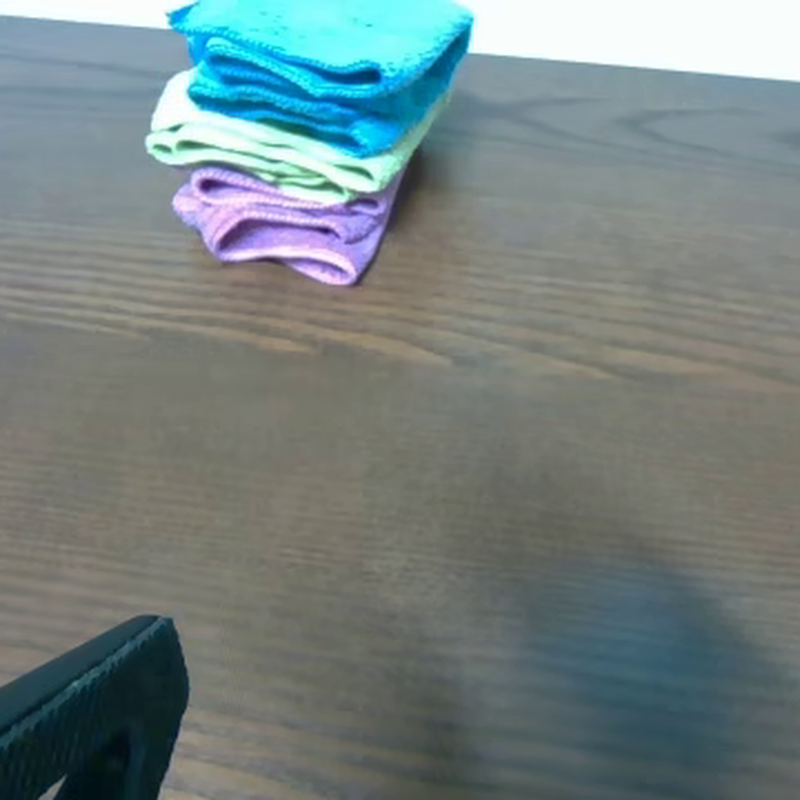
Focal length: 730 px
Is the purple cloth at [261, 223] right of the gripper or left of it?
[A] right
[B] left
[B] left
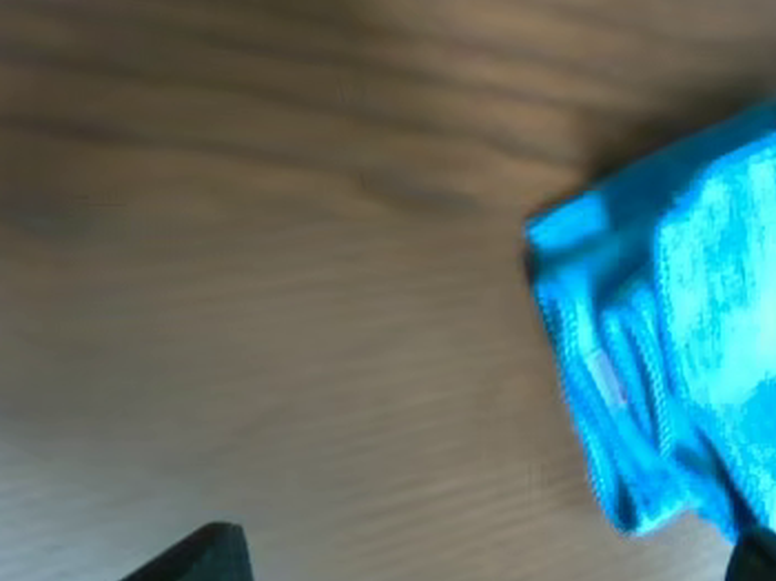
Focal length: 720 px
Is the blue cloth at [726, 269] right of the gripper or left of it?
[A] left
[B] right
[B] right
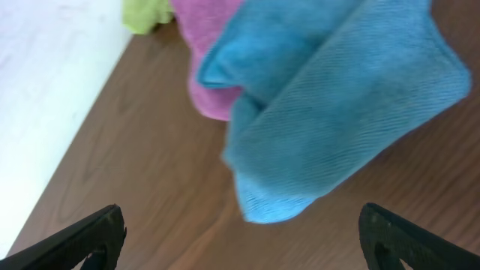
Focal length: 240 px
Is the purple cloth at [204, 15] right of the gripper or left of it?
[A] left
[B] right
[A] left
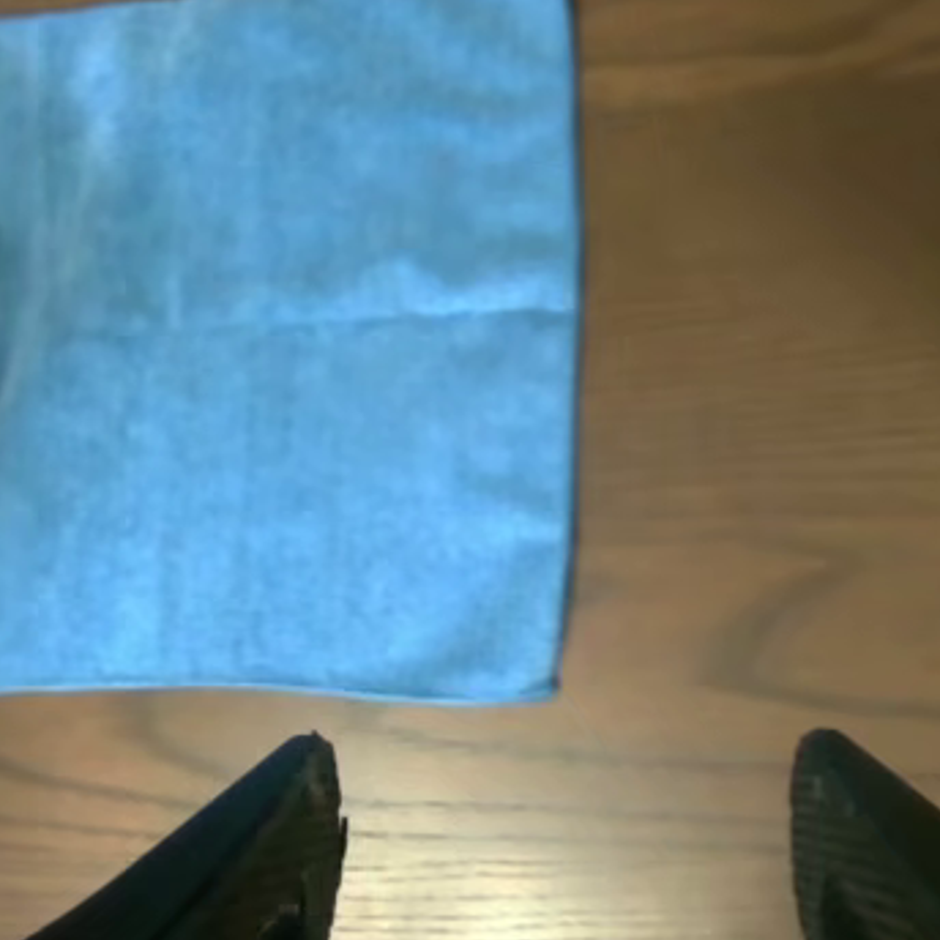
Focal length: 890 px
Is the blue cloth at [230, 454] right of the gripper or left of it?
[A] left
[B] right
[A] left
